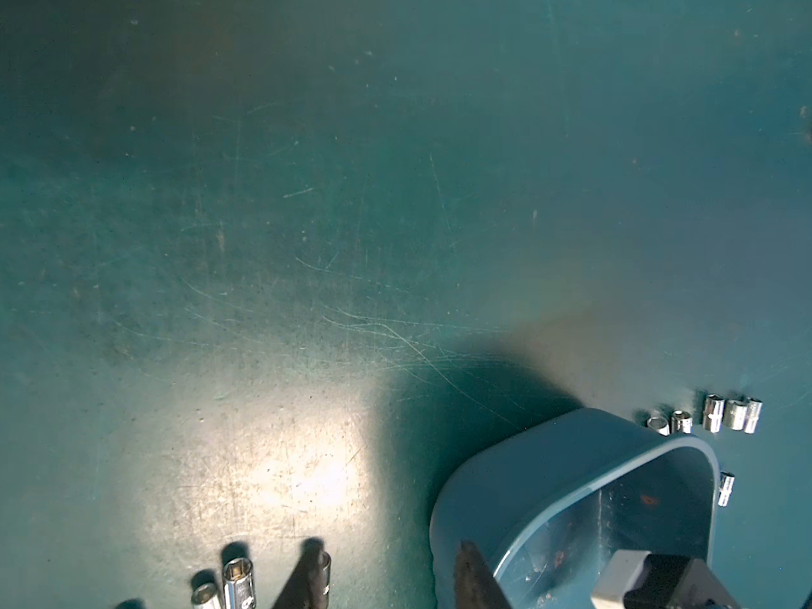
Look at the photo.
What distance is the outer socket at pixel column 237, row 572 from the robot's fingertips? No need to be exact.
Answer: ~15 cm
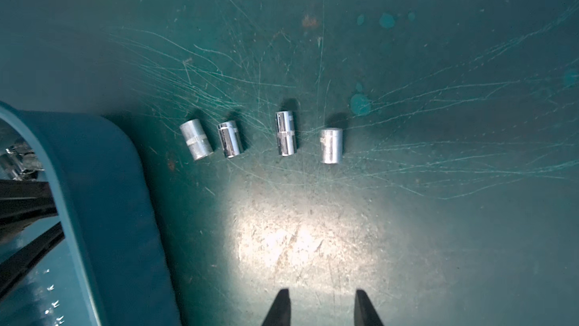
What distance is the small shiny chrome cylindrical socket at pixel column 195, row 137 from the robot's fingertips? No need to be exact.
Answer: ~13 cm
